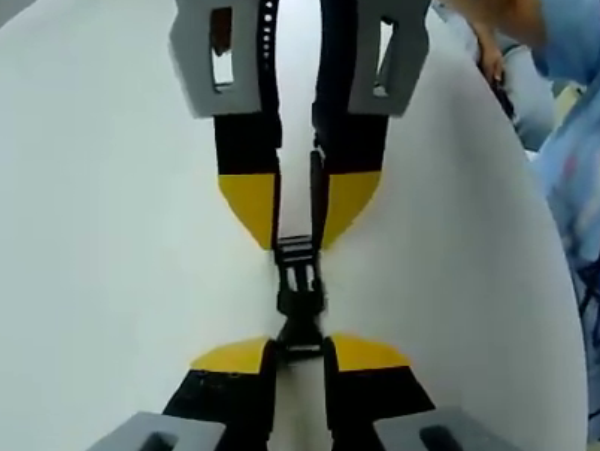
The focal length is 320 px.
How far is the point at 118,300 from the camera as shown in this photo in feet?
0.436

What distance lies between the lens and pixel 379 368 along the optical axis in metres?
0.085

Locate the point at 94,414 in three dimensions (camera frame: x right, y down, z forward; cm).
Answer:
(-9.2, 9.0, 10.3)

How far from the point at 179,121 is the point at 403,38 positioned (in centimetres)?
16.5

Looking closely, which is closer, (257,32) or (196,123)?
(257,32)

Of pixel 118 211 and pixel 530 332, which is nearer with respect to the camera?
pixel 530 332

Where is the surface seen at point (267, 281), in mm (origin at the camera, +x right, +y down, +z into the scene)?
(-14, 25, 141)

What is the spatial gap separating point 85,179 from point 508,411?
0.271 metres

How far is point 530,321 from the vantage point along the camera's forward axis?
0.127 meters

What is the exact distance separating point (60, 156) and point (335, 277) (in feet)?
0.689

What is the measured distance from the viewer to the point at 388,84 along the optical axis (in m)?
0.086

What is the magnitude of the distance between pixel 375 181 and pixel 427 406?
7.5 centimetres

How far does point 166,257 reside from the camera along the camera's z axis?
0.145 metres

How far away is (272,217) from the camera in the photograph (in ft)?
0.373

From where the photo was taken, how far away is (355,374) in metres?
0.083

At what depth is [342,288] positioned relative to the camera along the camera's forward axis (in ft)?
0.458

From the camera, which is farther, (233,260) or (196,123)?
(196,123)

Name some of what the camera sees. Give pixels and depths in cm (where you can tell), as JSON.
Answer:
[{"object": "white table", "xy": [24, 309]}, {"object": "black buckle", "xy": [300, 291], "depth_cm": 13.1}, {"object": "blue sleeve", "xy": [575, 24]}]
